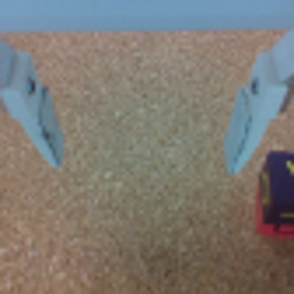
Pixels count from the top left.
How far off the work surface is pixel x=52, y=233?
0.0cm
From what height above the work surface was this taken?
27.4cm
